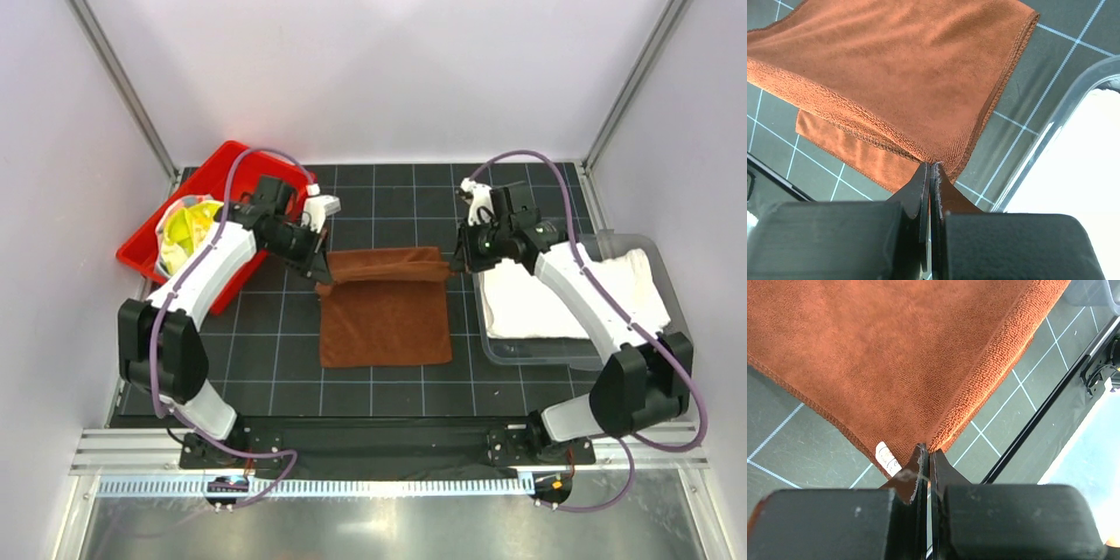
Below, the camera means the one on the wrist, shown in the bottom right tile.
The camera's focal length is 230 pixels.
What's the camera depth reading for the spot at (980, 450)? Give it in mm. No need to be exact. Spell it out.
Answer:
Three hundred seventy-eight millimetres
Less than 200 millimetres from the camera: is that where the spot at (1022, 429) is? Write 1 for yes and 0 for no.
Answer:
0
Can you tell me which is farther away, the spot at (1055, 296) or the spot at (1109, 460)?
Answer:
The spot at (1109, 460)
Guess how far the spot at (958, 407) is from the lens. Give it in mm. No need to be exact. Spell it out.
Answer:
One hundred forty-two millimetres
